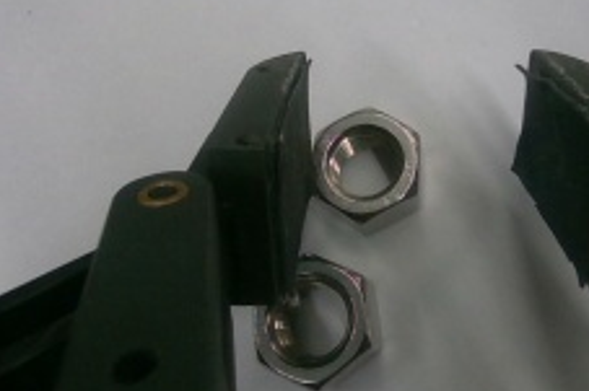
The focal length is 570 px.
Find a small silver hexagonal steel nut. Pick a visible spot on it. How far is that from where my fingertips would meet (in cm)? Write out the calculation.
Where the fingertips would meet: at (422, 146), depth: about 11.2 cm
Small silver hexagonal steel nut: at (369, 130), depth: about 11.2 cm
Ahead = object depth - fingertip depth = 11.2 - 11.2 = 0.0 cm
Right of the fingertips: about -1.0 cm
Down from the fingertips: about -0.3 cm
Straight-line distance = sqrt(ahead^2 + right^2 + down^2) = sqrt(0.0^2 + (-1.0)^2 + (-0.3)^2) = 1.0 cm
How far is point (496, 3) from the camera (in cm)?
13.1
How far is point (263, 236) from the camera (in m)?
0.07
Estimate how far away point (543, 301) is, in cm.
10.4
